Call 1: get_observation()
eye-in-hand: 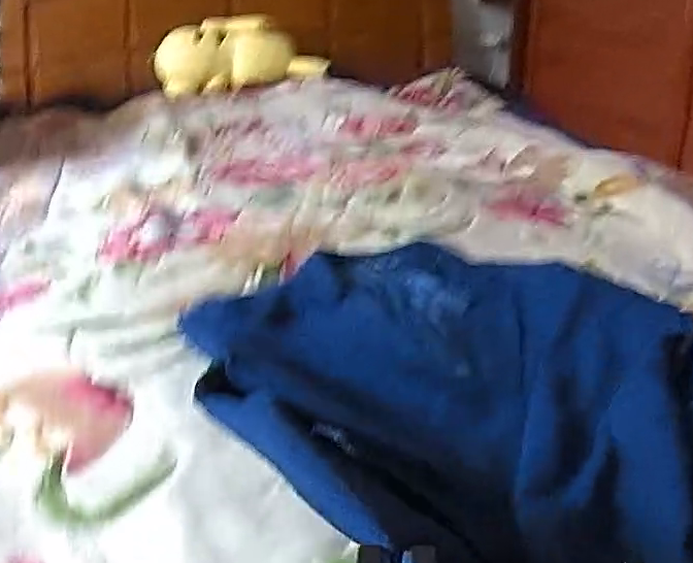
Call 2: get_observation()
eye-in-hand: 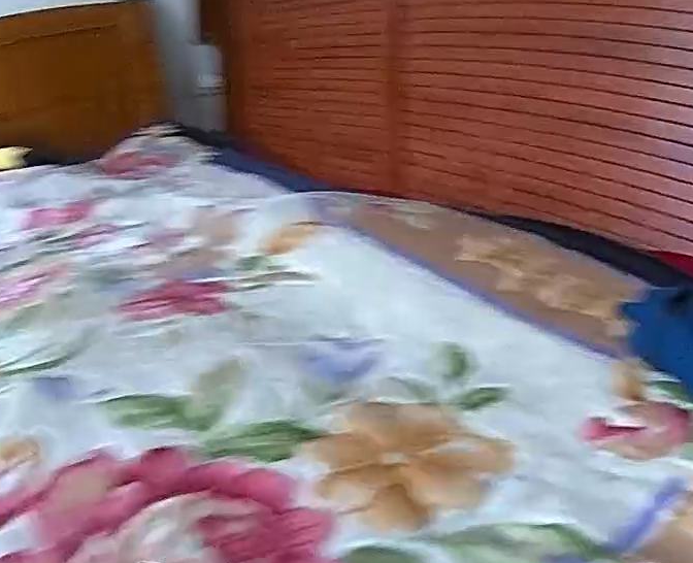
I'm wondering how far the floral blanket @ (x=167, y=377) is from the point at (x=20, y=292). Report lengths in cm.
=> 38.5
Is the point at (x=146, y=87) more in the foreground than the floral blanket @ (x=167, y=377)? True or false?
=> false
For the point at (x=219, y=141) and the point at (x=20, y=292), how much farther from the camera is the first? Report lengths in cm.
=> 76.2
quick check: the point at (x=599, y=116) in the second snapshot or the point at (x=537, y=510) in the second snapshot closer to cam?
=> point at (x=537, y=510) in the second snapshot
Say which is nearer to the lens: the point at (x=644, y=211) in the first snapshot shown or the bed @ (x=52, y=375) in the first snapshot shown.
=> bed @ (x=52, y=375) in the first snapshot shown
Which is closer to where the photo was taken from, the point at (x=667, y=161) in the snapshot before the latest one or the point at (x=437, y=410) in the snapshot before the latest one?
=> point at (x=437, y=410) in the snapshot before the latest one
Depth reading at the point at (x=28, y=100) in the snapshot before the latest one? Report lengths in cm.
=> 169.2
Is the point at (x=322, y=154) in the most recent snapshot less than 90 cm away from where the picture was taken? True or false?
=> false
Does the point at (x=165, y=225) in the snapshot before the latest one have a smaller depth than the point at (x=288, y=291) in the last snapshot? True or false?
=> false
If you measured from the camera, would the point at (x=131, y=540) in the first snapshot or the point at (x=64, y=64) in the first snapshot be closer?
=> point at (x=131, y=540) in the first snapshot
